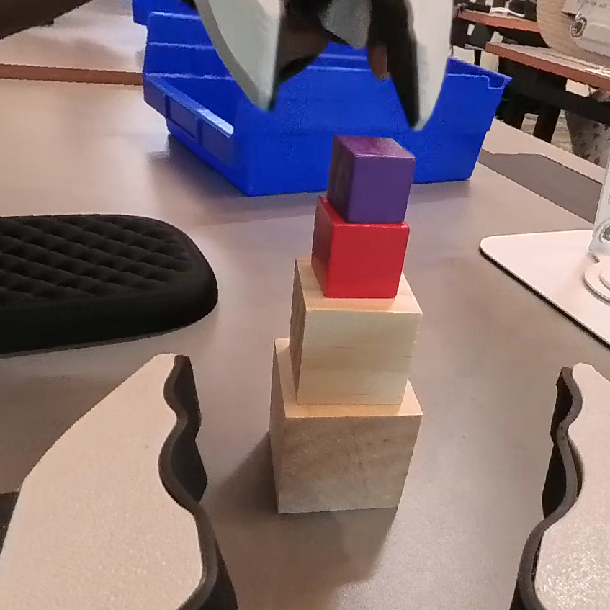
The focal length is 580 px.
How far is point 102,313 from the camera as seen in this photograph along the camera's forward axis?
314 millimetres

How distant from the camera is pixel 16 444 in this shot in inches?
9.73

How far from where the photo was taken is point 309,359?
0.195 m

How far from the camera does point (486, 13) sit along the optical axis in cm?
261.6

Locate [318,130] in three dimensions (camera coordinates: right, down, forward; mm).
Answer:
(16, -140, 519)

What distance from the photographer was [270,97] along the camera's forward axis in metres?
0.172

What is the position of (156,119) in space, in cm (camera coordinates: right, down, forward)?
(-15.3, -19.0, 69.3)

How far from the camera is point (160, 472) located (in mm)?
91

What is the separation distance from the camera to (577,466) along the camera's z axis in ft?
0.279

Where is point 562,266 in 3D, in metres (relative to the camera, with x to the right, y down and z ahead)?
(0.210, -0.029, 0.458)

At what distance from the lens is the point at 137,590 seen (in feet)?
0.230

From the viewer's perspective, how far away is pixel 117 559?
0.075m
